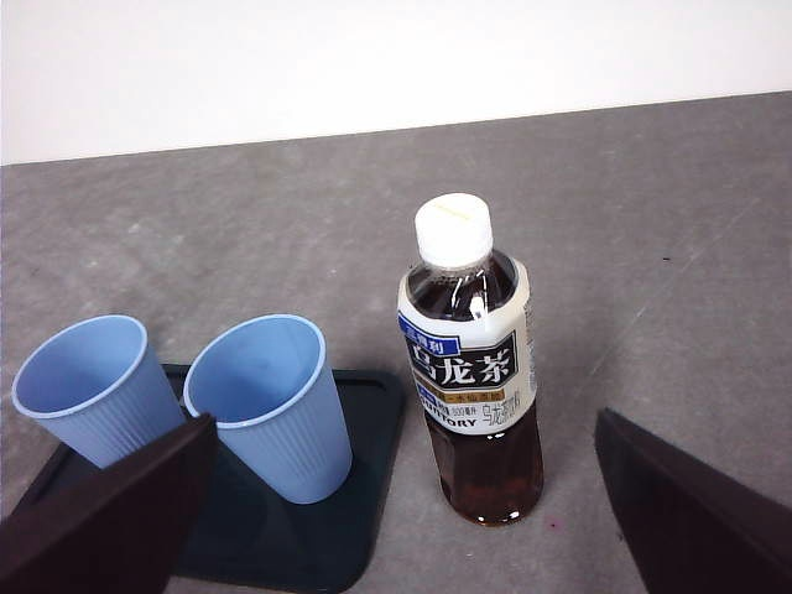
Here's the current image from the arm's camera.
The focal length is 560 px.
On the wrist cam picture, the white cap is away from where the fingers aim, vertically, by 2.0 cm up.
From the hand's current position, the bottle is to the right.
To face the tray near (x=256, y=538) head-on, the hand should translate 9.4 cm to the left and 19.6 cm down.
Horizontally, the white cap is offset from the gripper to the right.
For the fingertips to be even with the tray, the arm must advance 16.7 cm.
The distance from the camera to the blue cup near (x=64, y=395) is 36.8 cm.
The side-to-side move that centers the gripper on the blue cup near (x=64, y=395) is 22.4 cm to the left.
